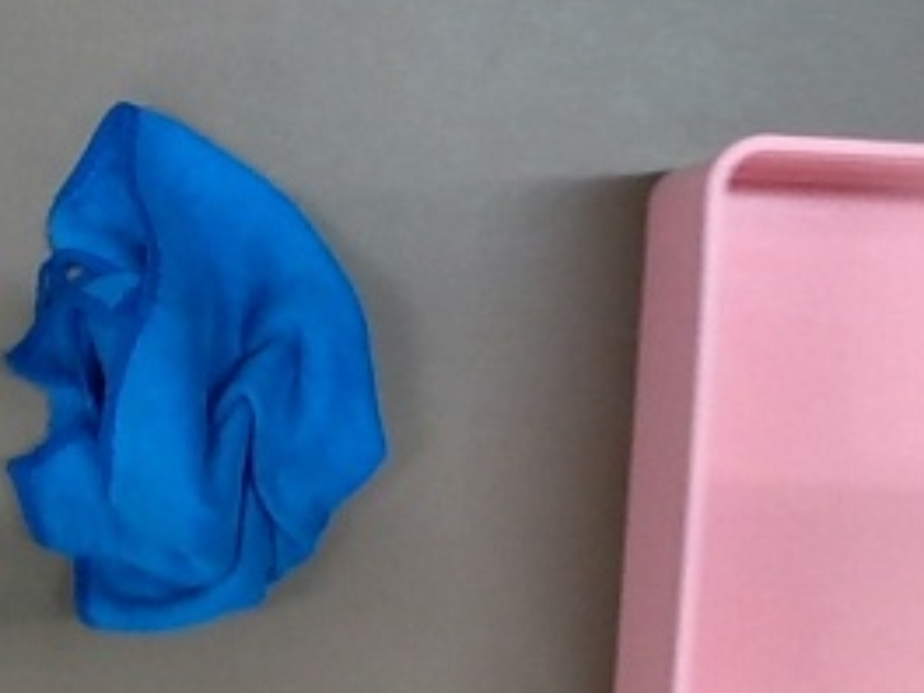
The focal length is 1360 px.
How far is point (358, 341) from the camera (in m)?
0.441
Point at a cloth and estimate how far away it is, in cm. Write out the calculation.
Location: (194, 348)
Endpoints: (187, 129), (202, 622)
Span in pixels = sqrt((202 - 187)**2 + (622 - 129)**2) = 493 px
Physical span ~ 16.1 cm
Distance = focal length * physical span / span in pixels = 1360 * 16.1 / 493 = 44.4 cm
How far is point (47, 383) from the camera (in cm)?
45.0
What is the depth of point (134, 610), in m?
0.447
